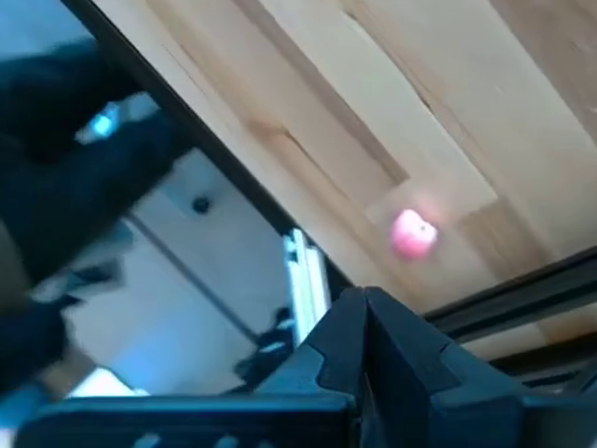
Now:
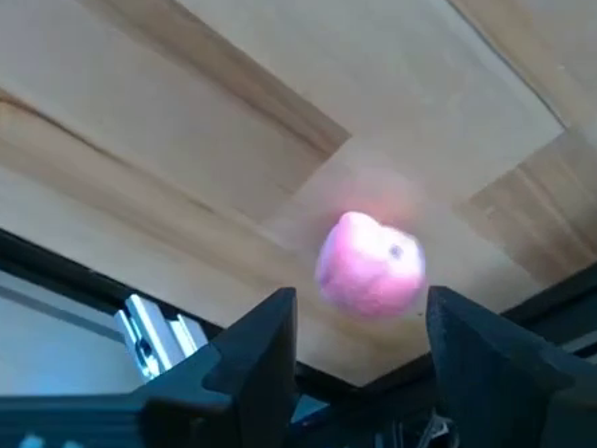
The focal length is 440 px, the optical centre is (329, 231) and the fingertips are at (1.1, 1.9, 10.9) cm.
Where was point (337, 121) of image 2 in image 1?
[405, 169]
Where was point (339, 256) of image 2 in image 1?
[395, 227]
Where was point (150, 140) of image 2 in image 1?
[332, 160]
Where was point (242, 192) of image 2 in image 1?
[361, 190]
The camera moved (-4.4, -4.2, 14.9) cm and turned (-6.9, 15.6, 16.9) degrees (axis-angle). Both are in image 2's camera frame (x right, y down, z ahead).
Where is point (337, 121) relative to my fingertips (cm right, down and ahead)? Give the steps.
Same point in image 1: (405, 169)
Lens distortion: small
With the camera's turn undone = (405, 169) rotated by (6.9, -15.6, -16.9) degrees = (257, 112)
Disparity in x = 257 − 337 = -80 px
Pixels from centre = 257 − 329 = -72 px
Depth = (focal length × move right − pixels from centre × move ahead) / disparity = (440 × (-4.4) − (-72) × 14.9) / (-80) = (-1936 − (-1072.8)) / (-80) = -863.2 / (-80) = 10.8 cm
Right of the camera = (x − centre x) × depth / focal length = (337 − 329) × 10.8 / 440 = 0.2 cm
Down from the camera = (y − centre y) × depth / focal length = (121 − 231) × 10.8 / 440 = -2.7 cm
From the fingertips = (right, down, depth) − fingertips = (0.2, -2.7, 10.8) − (1.1, 1.9, 10.9) = (-0.9, -4.6, -0.1) cm
Is that point where the fingertips would close? no
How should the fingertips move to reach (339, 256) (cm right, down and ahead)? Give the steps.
Same point in image 1: (395, 227)
Lens distortion: small
With the camera's turn undone = (395, 227) rotated by (6.9, -15.6, -16.9) degrees = (264, 173)
Disparity in y = 173 − 256 = -83 px
Pixels from centre = 173 − 231 = -58 px
Depth = (focal length × move down − pixels from centre × move ahead) / disparity = (440 × (-4.2) − (-58) × 14.9) / (-83) = (-1848 − (-864.2)) / (-83) = -983.8 / (-83) = 11.9 cm
Right of the camera = (x − centre x) × depth / focal length = (339 − 329) × 11.9 / 440 = 0.3 cm
Down from the camera = (y − centre y) × depth / focal length = (256 − 231) × 11.9 / 440 = 0.7 cm
From the fingertips = (right, down, depth) − fingertips = (0.3, 0.7, 11.9) − (1.1, 1.9, 10.9) = (-0.8, -1.2, 1.0) cm
Is that point where the fingertips would close? maybe
